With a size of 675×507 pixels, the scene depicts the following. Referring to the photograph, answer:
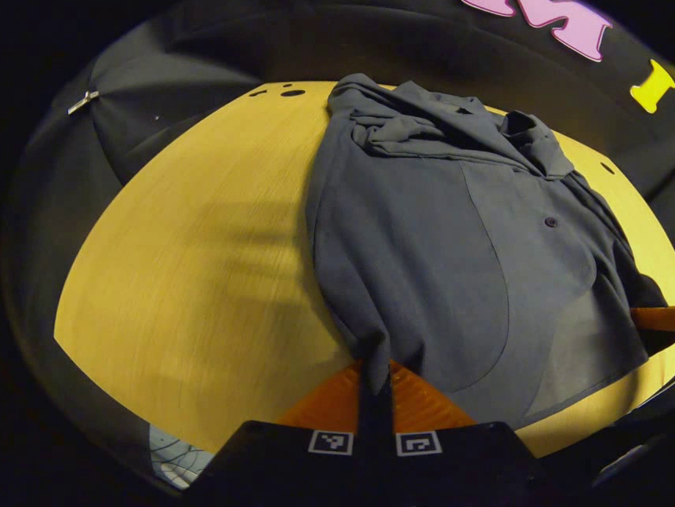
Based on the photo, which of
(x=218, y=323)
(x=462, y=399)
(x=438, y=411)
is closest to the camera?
(x=438, y=411)

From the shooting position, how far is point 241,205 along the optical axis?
0.219 m

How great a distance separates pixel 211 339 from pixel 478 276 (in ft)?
0.635

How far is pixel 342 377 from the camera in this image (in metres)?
0.114

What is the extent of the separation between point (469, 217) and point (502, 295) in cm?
8.6

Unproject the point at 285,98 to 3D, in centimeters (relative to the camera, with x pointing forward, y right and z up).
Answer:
(41.9, -12.2, 35.7)

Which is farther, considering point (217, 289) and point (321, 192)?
point (321, 192)

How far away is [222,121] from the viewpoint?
14.34 inches

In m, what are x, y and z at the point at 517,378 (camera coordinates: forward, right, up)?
(0.111, 0.112, -0.093)

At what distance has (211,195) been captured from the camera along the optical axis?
0.230 m

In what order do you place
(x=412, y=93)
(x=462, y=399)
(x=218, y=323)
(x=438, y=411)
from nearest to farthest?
(x=438, y=411) → (x=462, y=399) → (x=218, y=323) → (x=412, y=93)

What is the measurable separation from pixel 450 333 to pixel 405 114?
302 mm

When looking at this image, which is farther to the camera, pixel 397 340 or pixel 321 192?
pixel 321 192

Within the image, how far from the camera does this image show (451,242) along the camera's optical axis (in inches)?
7.06

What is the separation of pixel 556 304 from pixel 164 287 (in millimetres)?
316

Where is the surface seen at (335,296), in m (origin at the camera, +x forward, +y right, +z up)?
(0.153, -0.001, -0.030)

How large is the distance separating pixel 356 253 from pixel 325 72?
591 mm

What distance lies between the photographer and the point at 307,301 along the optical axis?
159 mm

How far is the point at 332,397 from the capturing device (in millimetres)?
96

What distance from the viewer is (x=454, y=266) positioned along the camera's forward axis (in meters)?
0.166

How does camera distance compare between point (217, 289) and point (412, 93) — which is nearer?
point (217, 289)

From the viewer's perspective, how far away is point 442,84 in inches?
16.67

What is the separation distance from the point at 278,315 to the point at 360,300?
0.176 feet
